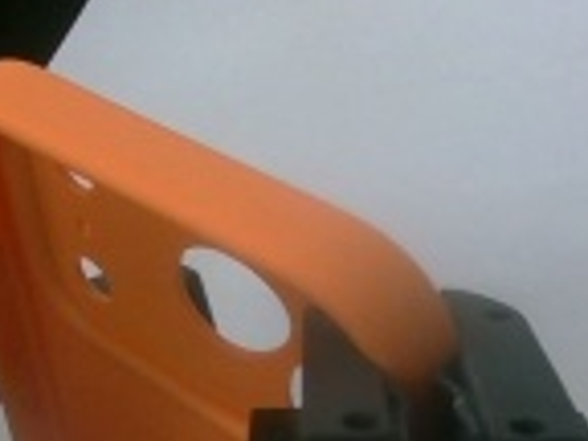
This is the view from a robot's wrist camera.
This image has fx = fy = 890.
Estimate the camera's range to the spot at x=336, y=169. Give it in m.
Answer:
~0.354 metres
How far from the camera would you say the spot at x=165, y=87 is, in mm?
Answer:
~483 millimetres
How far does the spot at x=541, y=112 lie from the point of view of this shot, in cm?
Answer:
~30.7 centimetres
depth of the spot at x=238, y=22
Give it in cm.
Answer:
~47.8 centimetres
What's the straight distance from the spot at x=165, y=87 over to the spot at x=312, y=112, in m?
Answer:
~0.123 metres
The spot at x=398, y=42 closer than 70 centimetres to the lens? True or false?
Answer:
true
